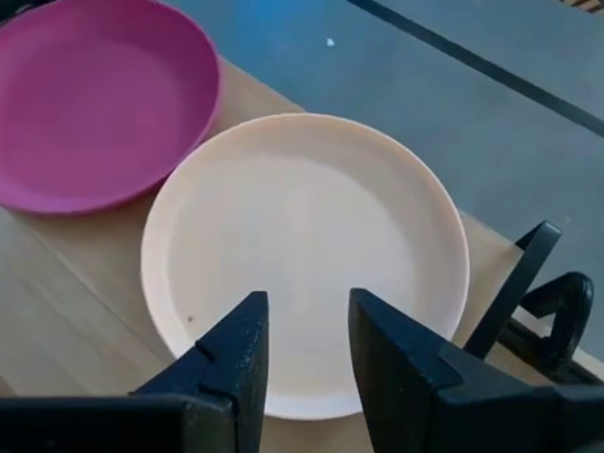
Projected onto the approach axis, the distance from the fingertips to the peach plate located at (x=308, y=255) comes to fifteen centimetres.
